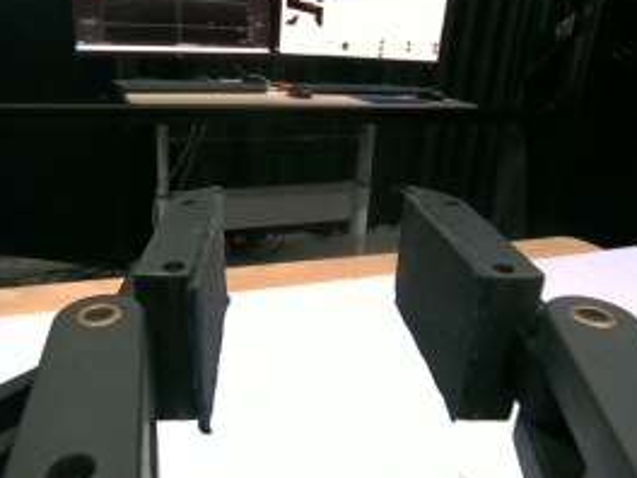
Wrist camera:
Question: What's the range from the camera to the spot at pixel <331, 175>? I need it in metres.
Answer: Looks like 2.548m.

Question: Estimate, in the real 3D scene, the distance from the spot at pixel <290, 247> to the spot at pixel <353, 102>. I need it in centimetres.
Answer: I'd say 90.4cm.

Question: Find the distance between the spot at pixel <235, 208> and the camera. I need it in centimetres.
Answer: 200.6cm from the camera.

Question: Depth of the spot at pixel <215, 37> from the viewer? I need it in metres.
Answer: 1.728m.

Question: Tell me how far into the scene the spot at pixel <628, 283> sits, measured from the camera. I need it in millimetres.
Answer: Roughly 586mm from the viewpoint.

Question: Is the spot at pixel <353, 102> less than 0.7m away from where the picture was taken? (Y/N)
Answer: N.

